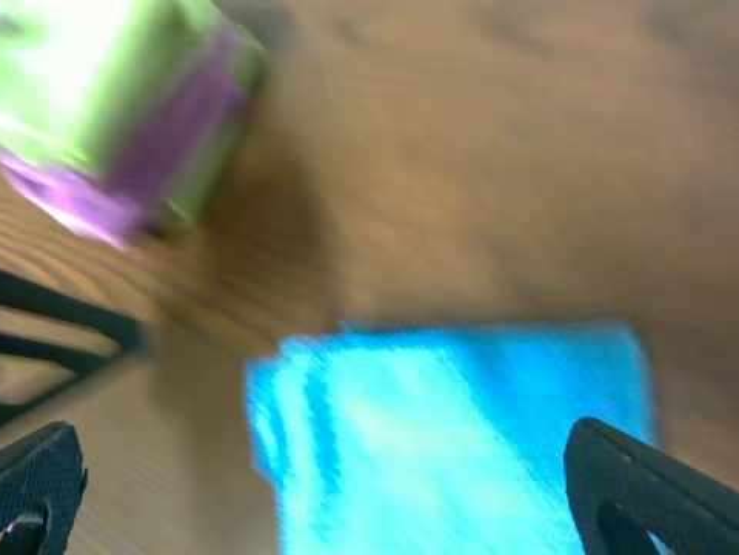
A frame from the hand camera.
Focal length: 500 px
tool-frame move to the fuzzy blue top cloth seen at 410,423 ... Right by 3.9 cm, then down by 7.3 cm, then forward by 9.4 cm
